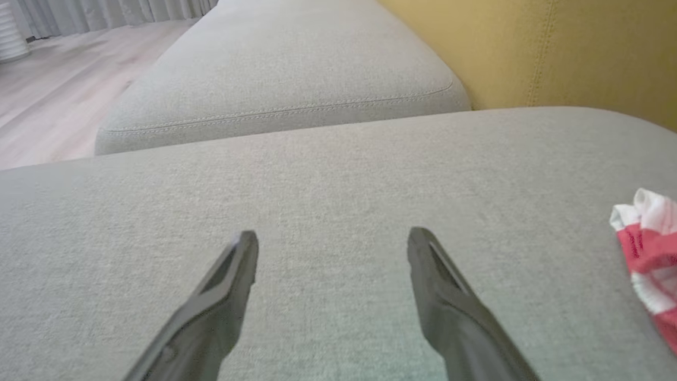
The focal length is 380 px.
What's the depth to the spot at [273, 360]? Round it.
15 cm
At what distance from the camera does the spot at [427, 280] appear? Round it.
9 cm
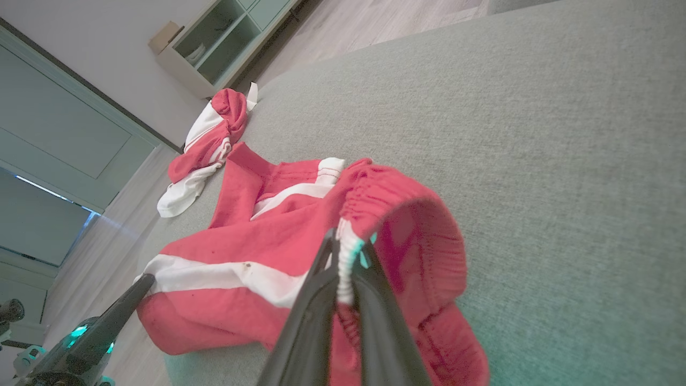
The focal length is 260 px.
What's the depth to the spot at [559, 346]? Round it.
10 cm
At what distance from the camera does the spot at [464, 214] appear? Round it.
14 cm
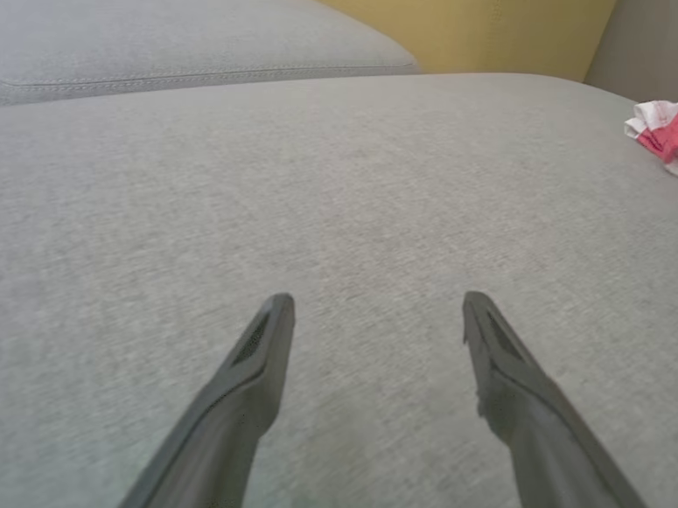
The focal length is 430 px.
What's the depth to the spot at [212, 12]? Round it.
57 cm
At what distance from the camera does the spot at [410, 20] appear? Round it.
72 cm
